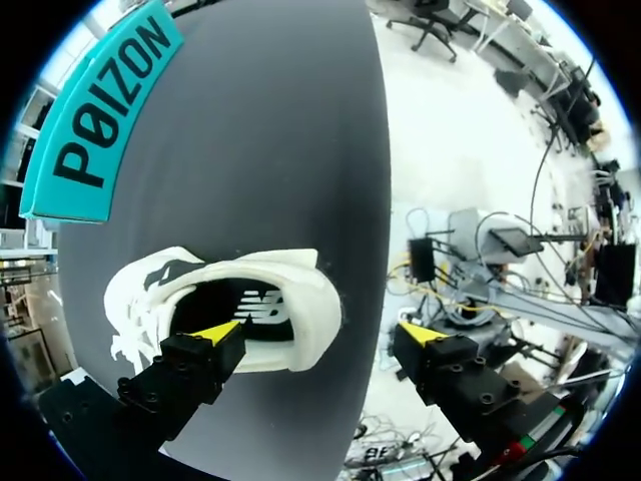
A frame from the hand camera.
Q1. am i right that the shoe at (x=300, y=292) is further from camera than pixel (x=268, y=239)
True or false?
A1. False.

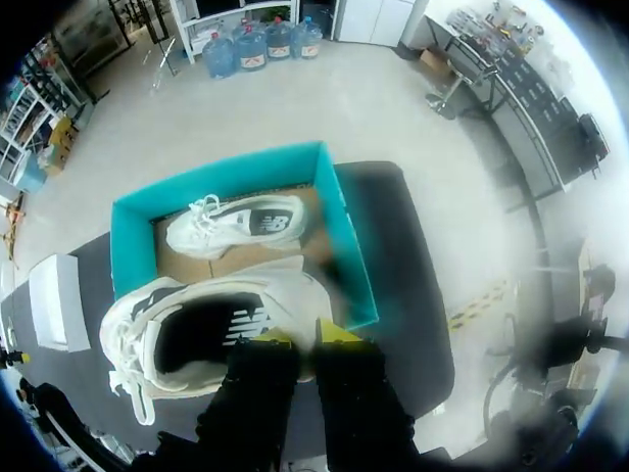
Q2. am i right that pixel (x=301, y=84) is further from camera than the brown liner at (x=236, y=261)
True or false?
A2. True.

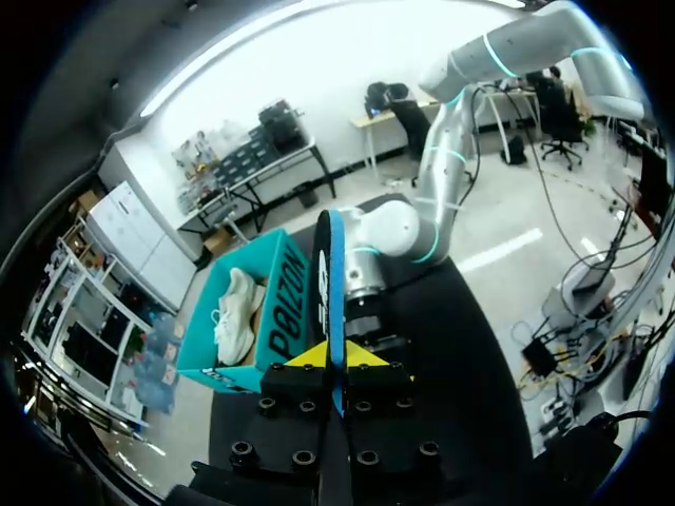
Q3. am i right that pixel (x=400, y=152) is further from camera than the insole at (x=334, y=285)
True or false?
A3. True.

